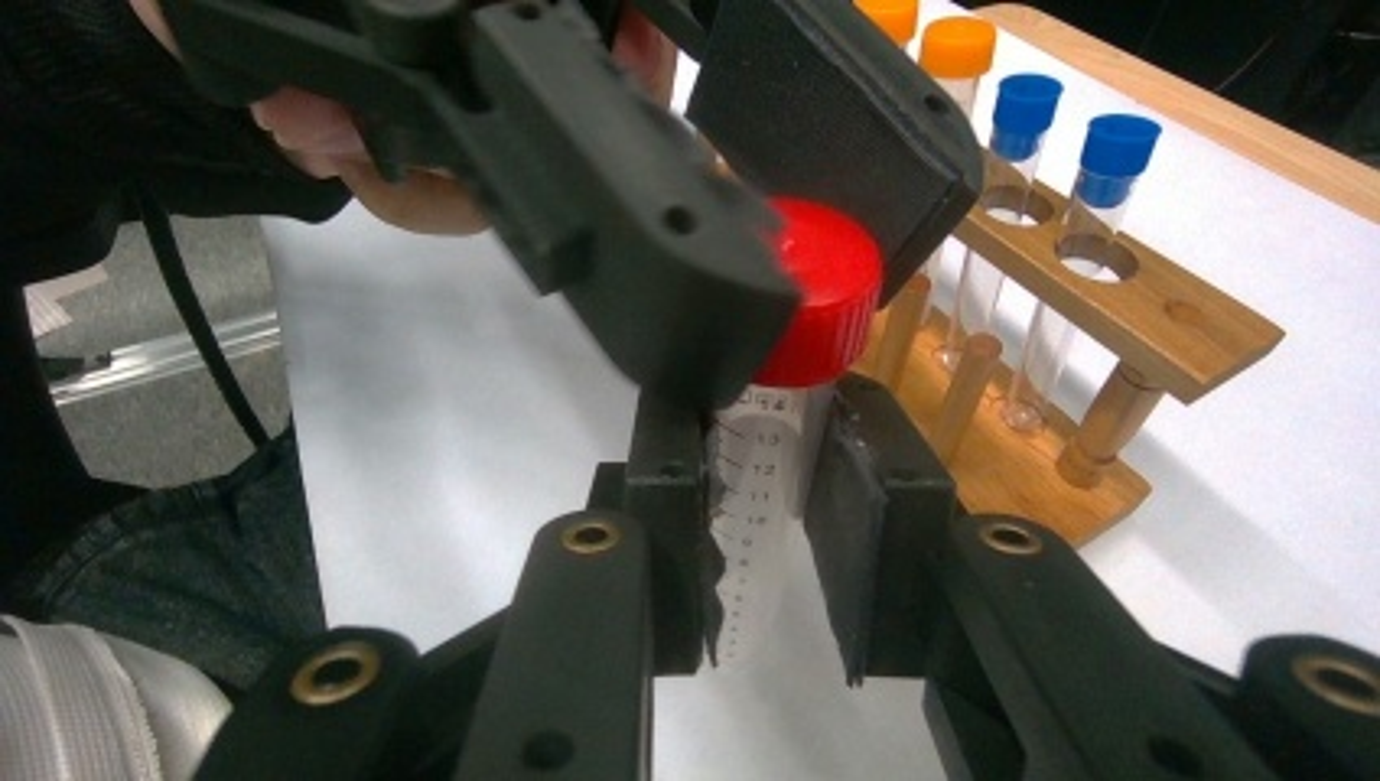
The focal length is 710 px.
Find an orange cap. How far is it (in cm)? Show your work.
Position in the image: (961, 37)
Edge pixels: (922, 47), (994, 47)
Span in pixels = 994 - 922 = 72 px
True span ≈ 2.0 cm
Distance = focal length × true span / span in pixels = 710 × 2.0 / 72 = 19.7 cm
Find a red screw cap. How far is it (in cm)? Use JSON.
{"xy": [825, 248], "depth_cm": 7.0}
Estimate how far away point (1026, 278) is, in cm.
20.2
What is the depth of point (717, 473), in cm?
8.1
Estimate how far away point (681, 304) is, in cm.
6.5
